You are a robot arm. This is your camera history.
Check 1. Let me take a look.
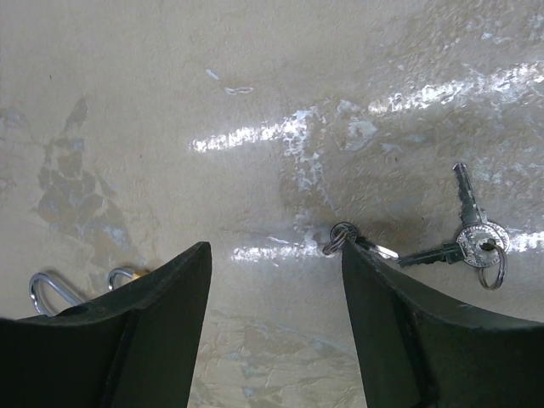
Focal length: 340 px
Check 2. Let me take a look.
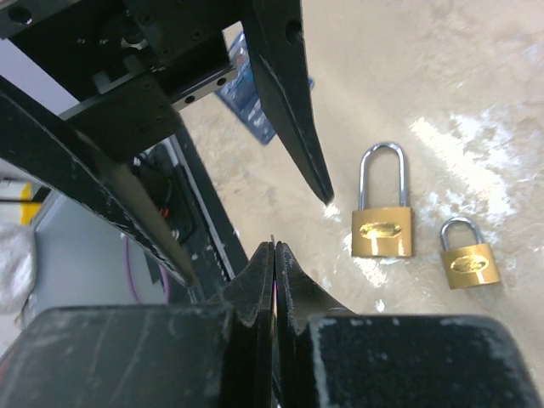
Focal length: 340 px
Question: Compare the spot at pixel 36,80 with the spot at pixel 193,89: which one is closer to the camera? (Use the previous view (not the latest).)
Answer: The spot at pixel 193,89 is closer.

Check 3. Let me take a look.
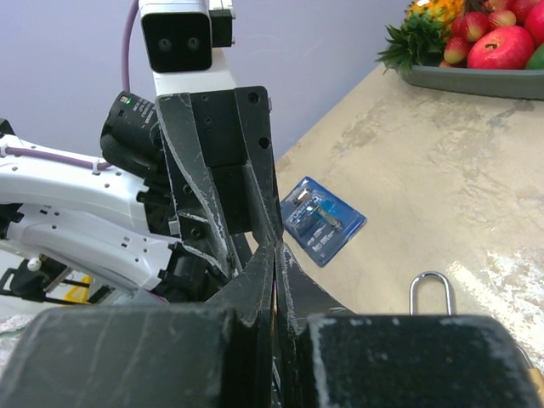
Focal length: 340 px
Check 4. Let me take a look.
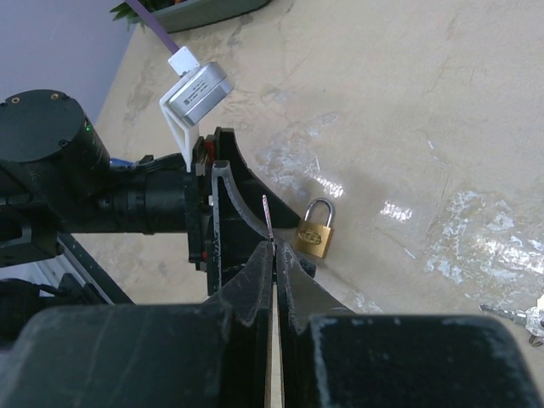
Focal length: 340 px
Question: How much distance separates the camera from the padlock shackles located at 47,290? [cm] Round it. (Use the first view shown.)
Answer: Around 30 centimetres.

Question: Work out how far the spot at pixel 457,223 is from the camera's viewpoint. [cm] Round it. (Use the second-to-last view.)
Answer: Around 41 centimetres.

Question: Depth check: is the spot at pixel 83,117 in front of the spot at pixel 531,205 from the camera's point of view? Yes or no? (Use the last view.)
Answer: Yes.

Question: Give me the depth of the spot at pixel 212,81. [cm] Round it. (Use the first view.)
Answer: The spot at pixel 212,81 sits about 19 centimetres away.

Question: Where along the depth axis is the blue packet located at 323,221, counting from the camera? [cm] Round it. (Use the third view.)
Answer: The camera is 56 centimetres from the blue packet located at 323,221.

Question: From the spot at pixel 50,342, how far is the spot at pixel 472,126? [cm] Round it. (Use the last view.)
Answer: roughly 32 centimetres

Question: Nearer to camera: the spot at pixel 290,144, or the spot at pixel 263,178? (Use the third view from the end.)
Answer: The spot at pixel 290,144 is closest.

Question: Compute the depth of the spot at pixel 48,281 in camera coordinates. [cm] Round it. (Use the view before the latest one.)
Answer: Somewhere near 149 centimetres.

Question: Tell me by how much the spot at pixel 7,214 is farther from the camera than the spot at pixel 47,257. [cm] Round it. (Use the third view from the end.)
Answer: Around 166 centimetres, I think.

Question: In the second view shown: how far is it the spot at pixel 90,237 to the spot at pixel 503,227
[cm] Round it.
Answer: The distance is about 68 centimetres.

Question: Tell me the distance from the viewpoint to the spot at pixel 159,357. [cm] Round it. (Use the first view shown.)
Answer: Looks like 9 centimetres.

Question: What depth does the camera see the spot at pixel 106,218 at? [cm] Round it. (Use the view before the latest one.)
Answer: Around 37 centimetres.

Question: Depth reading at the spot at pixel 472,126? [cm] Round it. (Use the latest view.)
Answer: 28 centimetres or so.

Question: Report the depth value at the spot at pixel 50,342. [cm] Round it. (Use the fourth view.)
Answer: 3 centimetres or so.

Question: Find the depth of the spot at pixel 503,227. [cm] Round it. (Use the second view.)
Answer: Somewhere near 27 centimetres.

